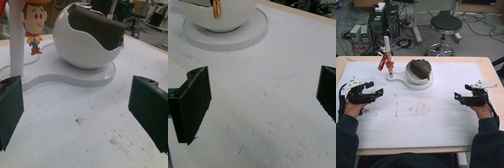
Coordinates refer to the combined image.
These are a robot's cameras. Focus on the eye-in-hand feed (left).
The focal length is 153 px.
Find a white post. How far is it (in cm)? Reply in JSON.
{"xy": [16, 45], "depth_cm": 21.2}
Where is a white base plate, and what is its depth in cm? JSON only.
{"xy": [61, 74], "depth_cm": 27.0}
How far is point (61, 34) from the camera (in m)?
0.256
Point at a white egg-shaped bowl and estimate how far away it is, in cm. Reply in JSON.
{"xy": [86, 45], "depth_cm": 24.5}
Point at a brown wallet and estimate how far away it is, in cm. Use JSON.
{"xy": [98, 29], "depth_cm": 24.8}
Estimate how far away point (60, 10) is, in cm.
249.3
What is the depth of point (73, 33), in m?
0.242
